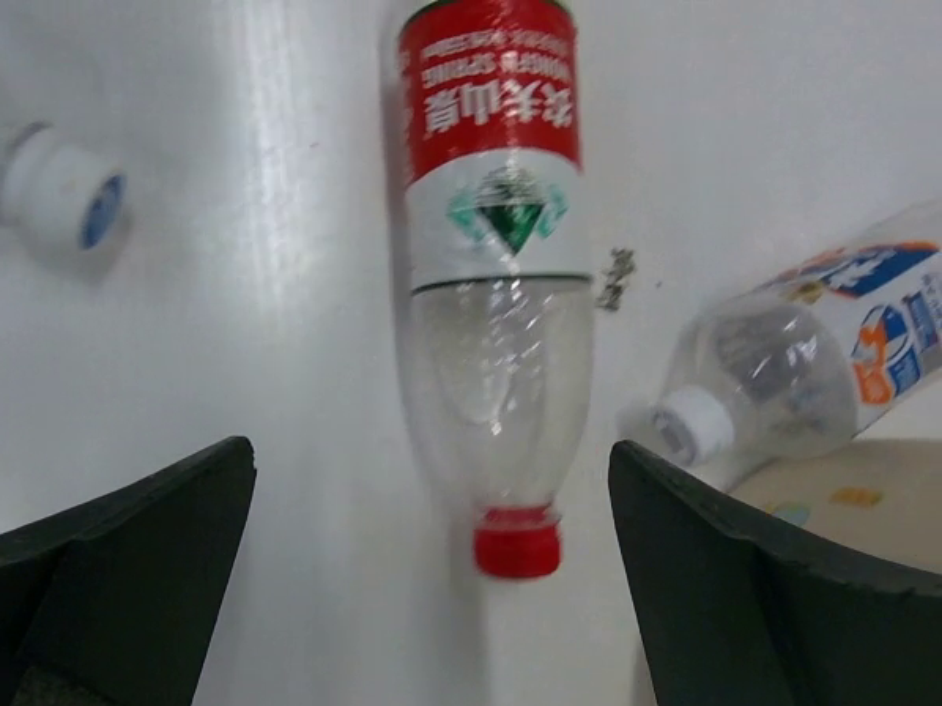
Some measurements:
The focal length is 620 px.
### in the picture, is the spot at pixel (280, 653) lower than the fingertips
yes

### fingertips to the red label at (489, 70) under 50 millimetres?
no

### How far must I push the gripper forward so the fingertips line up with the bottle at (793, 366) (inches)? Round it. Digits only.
3

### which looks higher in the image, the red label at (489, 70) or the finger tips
the red label at (489, 70)

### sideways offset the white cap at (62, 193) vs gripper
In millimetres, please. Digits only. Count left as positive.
+102

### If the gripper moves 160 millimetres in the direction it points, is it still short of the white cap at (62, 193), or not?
no

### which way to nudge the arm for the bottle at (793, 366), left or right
right

